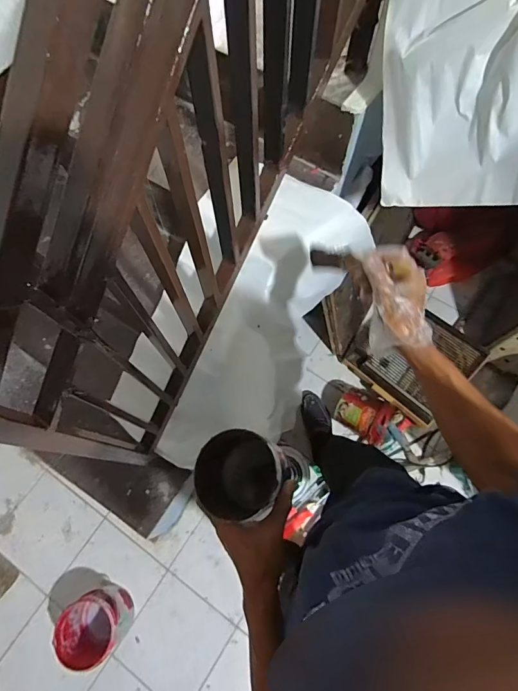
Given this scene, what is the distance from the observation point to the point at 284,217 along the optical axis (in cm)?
88.9

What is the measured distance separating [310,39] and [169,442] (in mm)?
950

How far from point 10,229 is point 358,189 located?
112.6 centimetres

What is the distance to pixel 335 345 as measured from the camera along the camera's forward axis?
4.989 ft

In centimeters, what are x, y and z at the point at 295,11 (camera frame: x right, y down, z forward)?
(5.2, -47.9, 54.7)

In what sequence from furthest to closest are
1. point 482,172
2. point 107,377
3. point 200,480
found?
point 107,377 > point 482,172 > point 200,480

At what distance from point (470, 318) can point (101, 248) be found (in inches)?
69.63

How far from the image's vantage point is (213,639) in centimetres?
129.6

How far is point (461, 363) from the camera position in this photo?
1.514 m

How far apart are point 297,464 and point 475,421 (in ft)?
2.807

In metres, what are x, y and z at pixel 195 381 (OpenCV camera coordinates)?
(-0.171, 0.095, 1.020)

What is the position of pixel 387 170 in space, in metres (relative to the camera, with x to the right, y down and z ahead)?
(0.264, -0.358, 0.782)

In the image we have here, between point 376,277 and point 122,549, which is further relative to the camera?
point 122,549

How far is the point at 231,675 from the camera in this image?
125.7 cm

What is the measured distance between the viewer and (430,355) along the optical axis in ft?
1.724

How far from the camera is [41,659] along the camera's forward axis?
128.1cm

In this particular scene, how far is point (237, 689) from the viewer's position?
1.239 meters

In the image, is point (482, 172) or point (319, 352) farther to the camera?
point (319, 352)

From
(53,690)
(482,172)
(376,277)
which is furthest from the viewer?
(53,690)

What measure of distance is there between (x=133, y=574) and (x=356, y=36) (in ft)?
5.513

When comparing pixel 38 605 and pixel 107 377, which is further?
pixel 38 605

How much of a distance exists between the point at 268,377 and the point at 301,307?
2.182 feet

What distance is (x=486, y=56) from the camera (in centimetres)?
58.0
